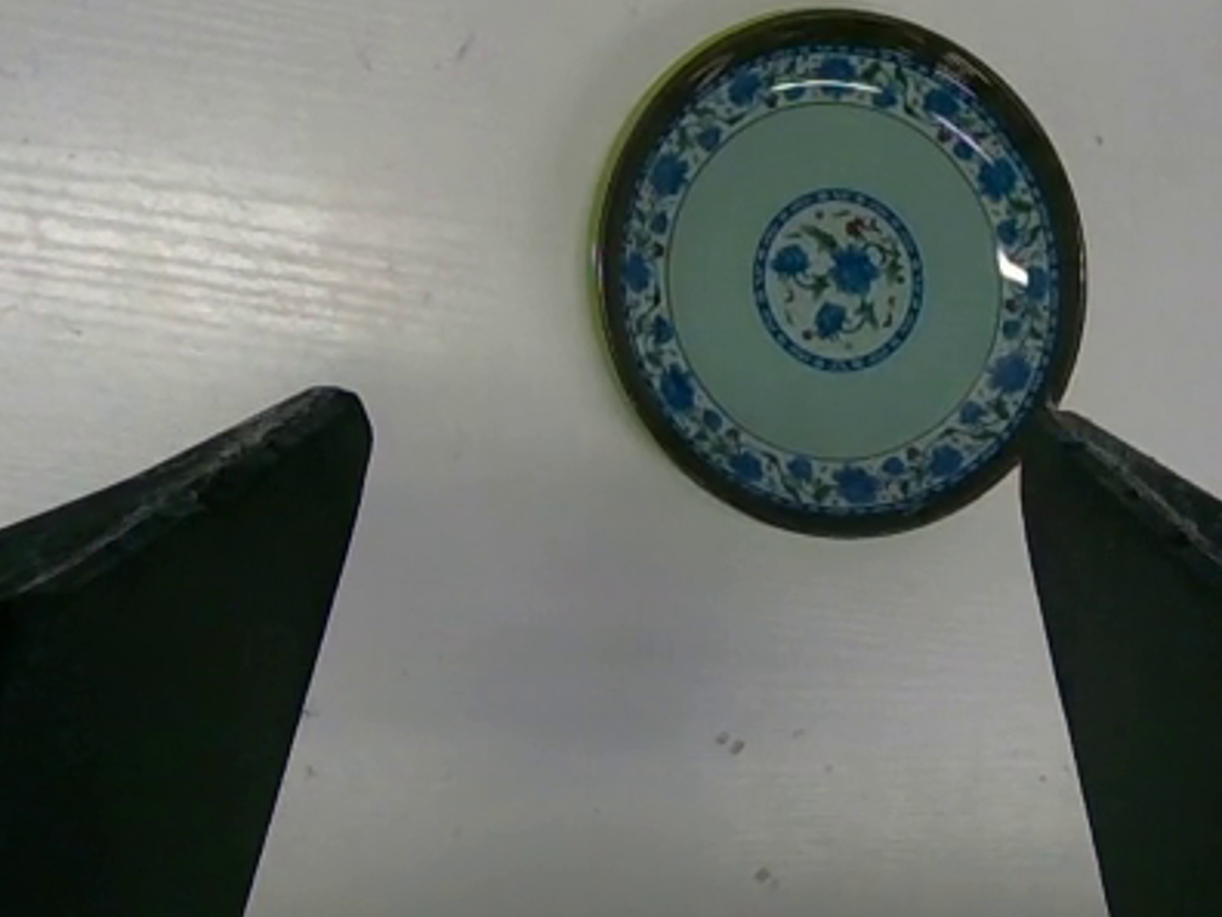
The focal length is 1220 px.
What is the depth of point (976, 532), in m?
0.38
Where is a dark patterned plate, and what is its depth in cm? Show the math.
Pixel: (840, 242)
Edge pixels: (699, 479), (976, 63)
Span in pixels = √((976 - 699)² + (479 - 63)²) = 500 px
Physical span ≈ 14.9 cm
Depth = focal length · physical span / span in pixels = 1220 · 14.9 / 500 = 36.4 cm
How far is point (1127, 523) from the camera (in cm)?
10.8
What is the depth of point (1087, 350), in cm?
39.2
